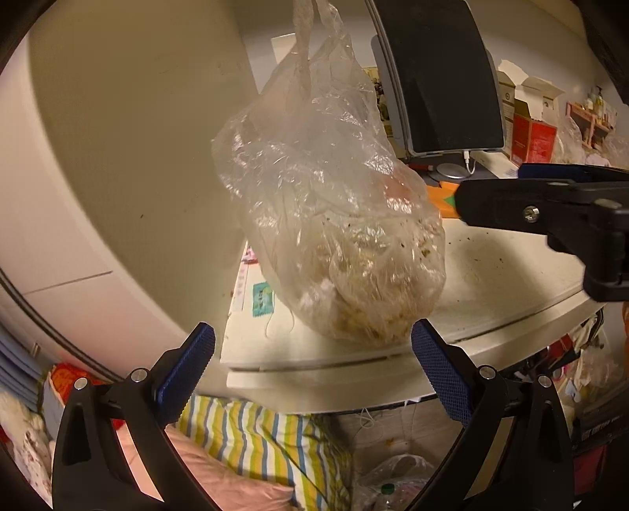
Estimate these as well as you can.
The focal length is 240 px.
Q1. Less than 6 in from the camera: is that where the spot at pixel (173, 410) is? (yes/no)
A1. Yes

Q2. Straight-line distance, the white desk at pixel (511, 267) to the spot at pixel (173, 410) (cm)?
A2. Approx. 34.2 cm

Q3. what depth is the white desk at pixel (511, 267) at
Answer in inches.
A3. Approx. 8.9 in

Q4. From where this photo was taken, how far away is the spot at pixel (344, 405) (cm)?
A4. Approx. 28.9 cm

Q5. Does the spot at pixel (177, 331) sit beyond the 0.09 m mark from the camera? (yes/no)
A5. Yes

